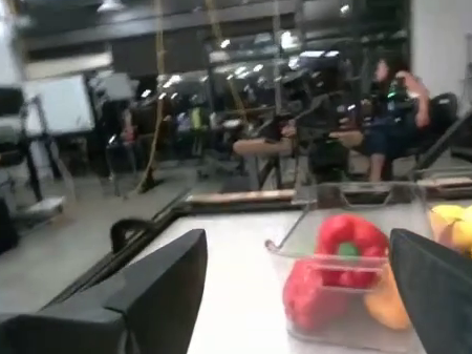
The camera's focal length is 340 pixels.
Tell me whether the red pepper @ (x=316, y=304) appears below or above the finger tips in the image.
below
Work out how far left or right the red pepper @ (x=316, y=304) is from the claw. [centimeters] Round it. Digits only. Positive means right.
4
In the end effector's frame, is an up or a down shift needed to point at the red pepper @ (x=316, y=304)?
down
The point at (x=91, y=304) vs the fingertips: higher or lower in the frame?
lower
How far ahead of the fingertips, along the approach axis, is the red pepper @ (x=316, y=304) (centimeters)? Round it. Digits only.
18
